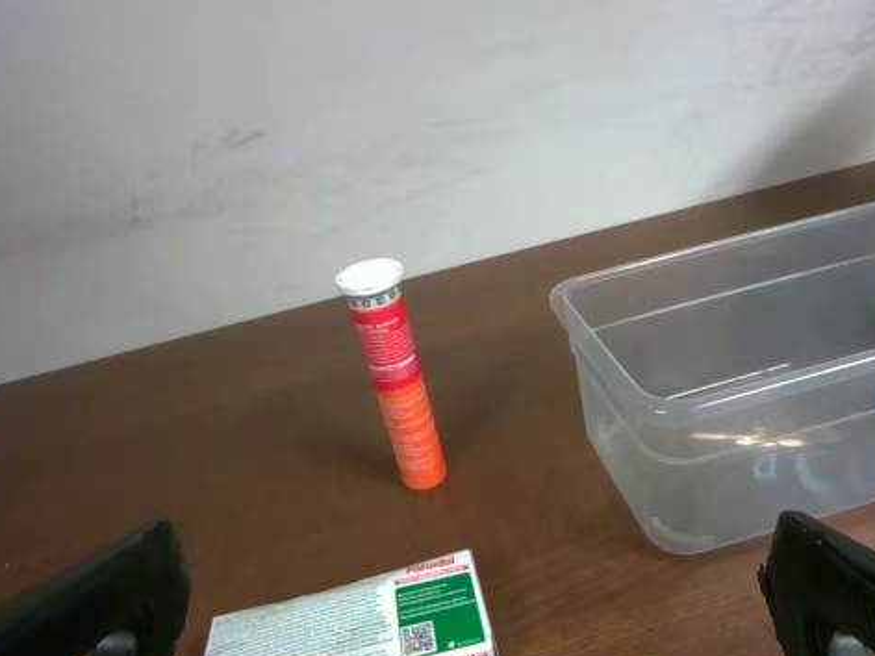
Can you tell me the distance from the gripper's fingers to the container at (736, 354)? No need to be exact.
34 centimeters.

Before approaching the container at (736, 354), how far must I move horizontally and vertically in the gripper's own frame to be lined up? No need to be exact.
Right 16 centimeters; down 11 centimeters.

